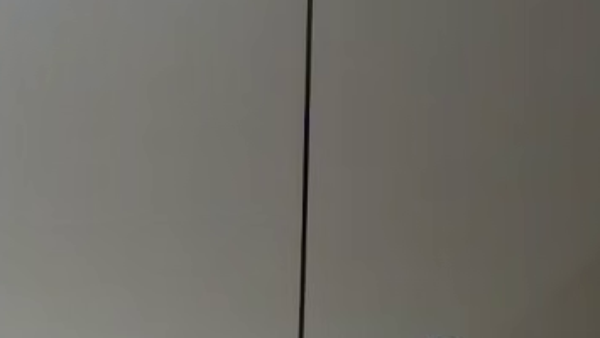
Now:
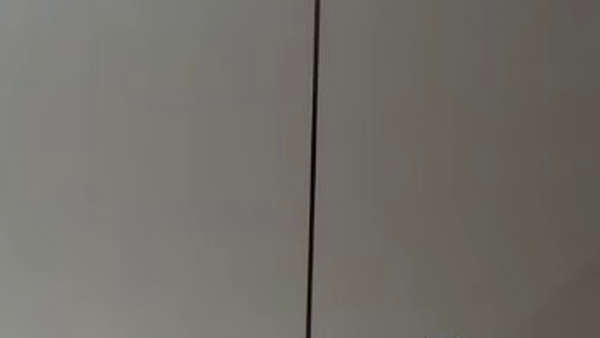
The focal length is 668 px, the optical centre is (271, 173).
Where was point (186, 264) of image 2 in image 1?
[180, 268]
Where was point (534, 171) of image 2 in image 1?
[526, 173]
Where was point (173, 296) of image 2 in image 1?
[166, 300]
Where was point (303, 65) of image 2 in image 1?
[295, 68]
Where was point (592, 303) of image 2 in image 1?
[584, 304]
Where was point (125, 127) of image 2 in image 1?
[118, 131]
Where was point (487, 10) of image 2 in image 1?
[478, 14]
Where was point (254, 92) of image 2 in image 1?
[247, 95]
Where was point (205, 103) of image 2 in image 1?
[198, 107]
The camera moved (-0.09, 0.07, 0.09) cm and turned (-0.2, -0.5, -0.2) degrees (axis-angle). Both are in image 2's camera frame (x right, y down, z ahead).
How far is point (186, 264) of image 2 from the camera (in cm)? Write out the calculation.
Match in image 1: (180, 268)
Lens distortion: small
Without the rotation = (180, 268) rotated by (0.2, 0.5, 0.2) degrees = (186, 265)
Disparity in y = 265 - 264 = 1 px, too small to triangulate
Depth by eye: about 56.9 cm
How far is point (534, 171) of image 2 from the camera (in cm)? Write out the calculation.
Match in image 1: (526, 173)
Lens distortion: small
Without the rotation = (526, 173) rotated by (0.2, 0.5, 0.2) degrees = (533, 172)
Disparity in x = 533 - 534 = -1 px, too small to triangulate
Depth by eye: about 54.3 cm
